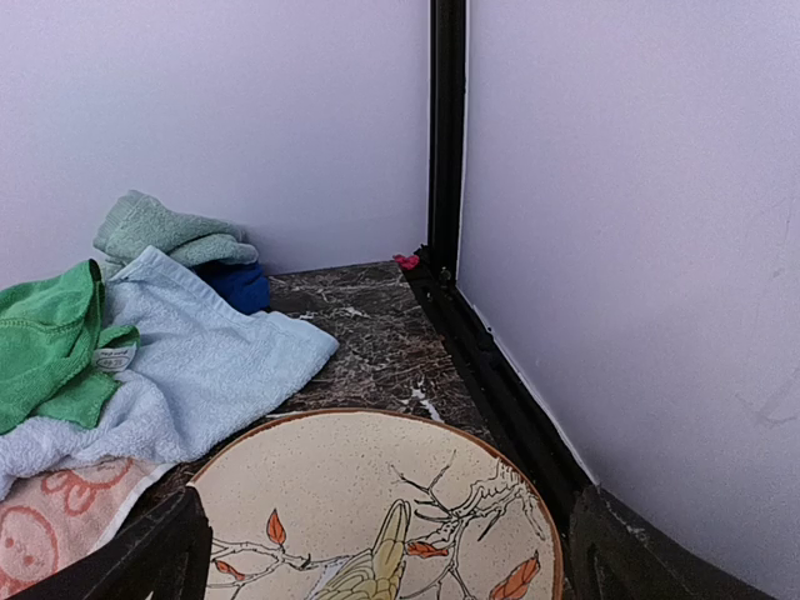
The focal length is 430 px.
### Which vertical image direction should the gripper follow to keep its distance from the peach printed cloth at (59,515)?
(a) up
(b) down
a

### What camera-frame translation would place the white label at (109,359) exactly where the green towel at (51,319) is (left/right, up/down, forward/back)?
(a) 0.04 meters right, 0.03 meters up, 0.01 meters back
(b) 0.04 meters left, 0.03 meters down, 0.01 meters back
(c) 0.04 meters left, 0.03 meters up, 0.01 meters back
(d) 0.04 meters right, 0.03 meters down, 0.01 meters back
c

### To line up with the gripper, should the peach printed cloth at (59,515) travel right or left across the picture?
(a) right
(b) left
a

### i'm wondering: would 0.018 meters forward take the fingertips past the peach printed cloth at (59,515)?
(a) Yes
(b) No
b

